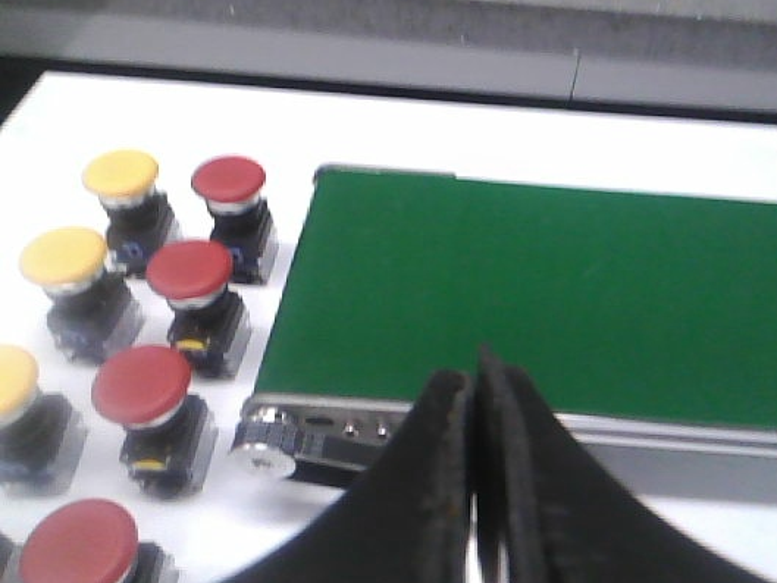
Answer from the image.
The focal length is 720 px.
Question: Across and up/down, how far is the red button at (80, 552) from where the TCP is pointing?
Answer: 136mm left; 118mm down.

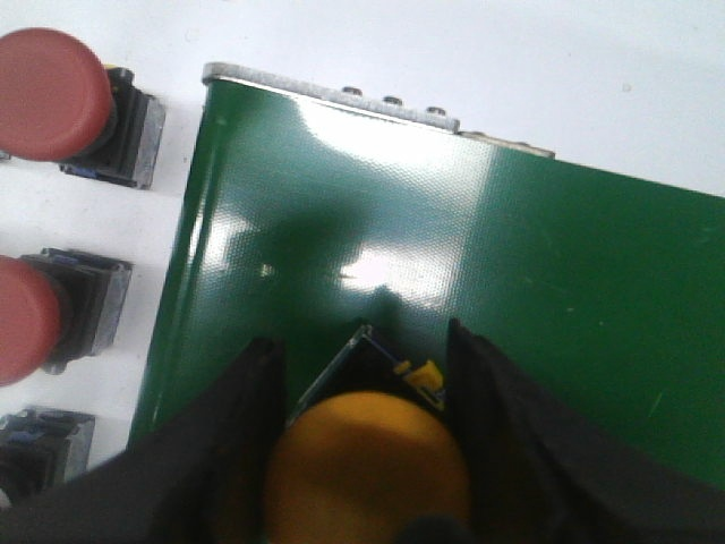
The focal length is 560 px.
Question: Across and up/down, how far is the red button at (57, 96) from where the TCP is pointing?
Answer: 86mm left; 56mm up.

